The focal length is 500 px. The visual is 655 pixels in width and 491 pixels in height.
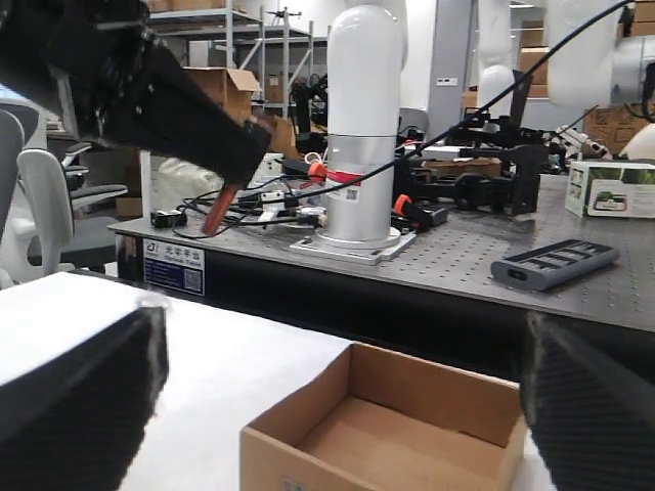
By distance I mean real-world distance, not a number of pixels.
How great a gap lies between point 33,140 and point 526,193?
3116 mm

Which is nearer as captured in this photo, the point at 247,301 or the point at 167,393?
the point at 167,393

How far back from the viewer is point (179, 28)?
4966mm

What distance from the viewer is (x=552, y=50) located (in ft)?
1.871

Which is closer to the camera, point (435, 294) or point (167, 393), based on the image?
point (167, 393)

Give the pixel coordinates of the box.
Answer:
(308,450)

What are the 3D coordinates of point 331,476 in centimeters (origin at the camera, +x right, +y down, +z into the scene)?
(-0.1, 14.3, 28.0)

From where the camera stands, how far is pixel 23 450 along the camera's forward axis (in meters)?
0.070

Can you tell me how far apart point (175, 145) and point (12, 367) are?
1.223 ft

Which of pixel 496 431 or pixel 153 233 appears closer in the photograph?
pixel 496 431

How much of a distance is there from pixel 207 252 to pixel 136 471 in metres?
0.383

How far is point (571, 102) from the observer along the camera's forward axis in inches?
24.74

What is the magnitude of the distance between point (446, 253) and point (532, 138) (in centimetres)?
72.9

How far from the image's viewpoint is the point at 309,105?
3.985 feet

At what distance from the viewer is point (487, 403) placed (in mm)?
377

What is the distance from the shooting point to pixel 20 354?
1.648ft

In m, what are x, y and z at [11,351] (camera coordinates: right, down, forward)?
(-0.327, 0.132, 0.509)

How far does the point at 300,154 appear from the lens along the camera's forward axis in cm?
121.5
